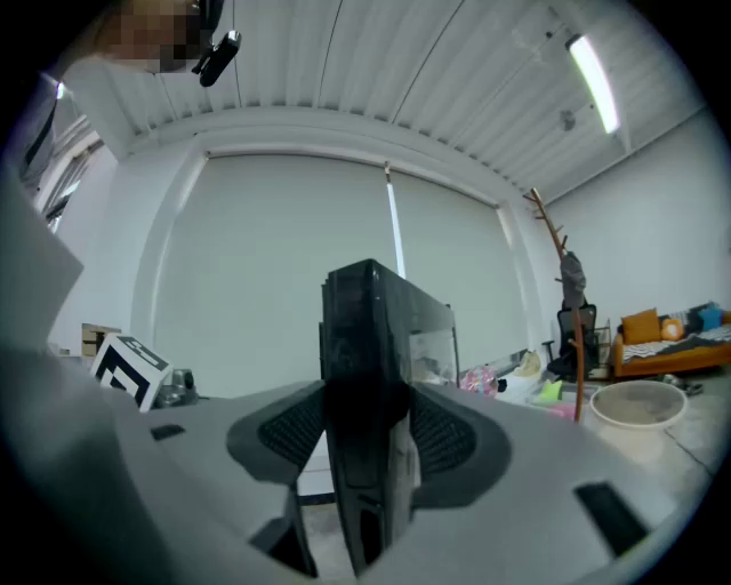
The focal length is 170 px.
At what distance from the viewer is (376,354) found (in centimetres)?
9.4

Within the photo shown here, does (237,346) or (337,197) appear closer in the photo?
(237,346)

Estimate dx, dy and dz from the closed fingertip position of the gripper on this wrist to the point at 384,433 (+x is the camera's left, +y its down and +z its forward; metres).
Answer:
(-0.017, 0.028, -0.022)

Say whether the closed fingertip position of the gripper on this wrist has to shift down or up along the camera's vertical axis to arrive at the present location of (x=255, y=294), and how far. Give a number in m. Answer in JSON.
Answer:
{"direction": "up", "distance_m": 0.059}

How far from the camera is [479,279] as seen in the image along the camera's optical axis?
1.54 metres

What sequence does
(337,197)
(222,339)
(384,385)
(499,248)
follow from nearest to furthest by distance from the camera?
1. (384,385)
2. (222,339)
3. (337,197)
4. (499,248)

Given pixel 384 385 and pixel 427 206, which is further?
pixel 427 206

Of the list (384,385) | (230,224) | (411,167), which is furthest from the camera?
(411,167)

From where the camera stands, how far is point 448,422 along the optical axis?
0.06 metres

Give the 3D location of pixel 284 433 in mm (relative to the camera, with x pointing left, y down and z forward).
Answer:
(38, 64, 63)

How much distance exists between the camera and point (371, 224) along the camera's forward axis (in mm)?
1291

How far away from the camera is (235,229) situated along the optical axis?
38.46 inches

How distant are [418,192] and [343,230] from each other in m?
0.94

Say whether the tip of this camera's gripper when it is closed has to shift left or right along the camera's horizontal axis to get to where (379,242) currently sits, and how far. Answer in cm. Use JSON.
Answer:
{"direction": "right", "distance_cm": 10.0}

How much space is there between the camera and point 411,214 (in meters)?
1.44

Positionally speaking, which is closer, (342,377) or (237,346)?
(342,377)

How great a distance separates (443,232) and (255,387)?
6.324 ft

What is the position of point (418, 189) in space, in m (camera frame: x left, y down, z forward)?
(-0.517, -1.076, 1.551)

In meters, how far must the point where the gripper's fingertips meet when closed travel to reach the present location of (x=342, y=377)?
0.01

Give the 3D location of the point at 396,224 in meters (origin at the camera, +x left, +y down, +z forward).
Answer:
(-0.244, -0.588, 1.363)

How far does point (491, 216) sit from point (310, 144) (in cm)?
230.3

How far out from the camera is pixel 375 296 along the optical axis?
0.10 m

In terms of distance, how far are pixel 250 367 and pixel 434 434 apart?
113.5cm

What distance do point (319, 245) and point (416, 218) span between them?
0.90m

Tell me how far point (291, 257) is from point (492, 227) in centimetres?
233.0

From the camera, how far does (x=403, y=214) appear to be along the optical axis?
4.627 feet

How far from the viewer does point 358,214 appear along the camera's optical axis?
127.5cm
